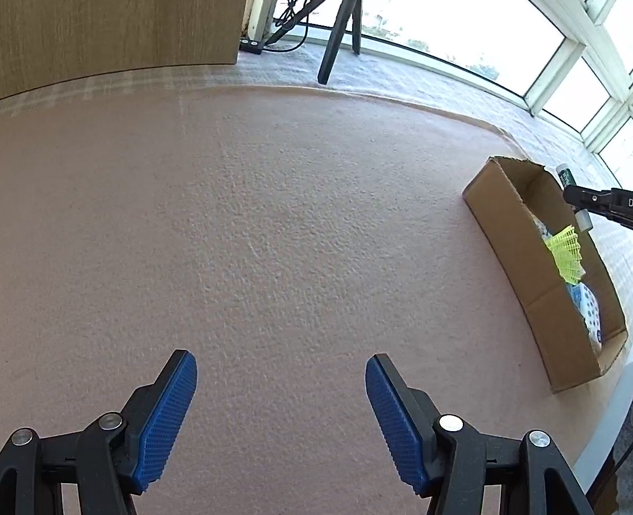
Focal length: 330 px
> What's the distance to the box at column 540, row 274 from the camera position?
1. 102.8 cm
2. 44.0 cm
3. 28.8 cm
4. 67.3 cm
3
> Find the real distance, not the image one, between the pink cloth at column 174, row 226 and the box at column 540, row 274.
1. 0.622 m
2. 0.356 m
2
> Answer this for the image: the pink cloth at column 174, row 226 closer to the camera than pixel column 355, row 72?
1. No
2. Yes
2
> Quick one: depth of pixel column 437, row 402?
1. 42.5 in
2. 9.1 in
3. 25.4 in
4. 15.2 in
2
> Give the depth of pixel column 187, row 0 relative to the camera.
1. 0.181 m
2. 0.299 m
2
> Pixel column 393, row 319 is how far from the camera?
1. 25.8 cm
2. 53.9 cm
1
